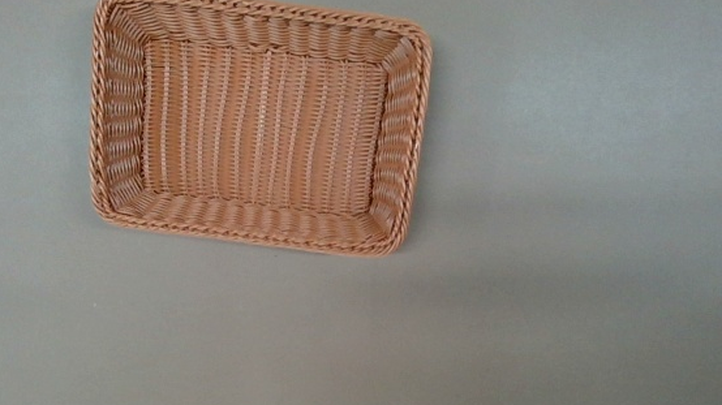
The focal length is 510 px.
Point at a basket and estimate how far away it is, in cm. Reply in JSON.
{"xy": [257, 121], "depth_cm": 58.4}
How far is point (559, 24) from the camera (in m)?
0.56
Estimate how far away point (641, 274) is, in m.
0.62
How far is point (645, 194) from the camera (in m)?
0.60
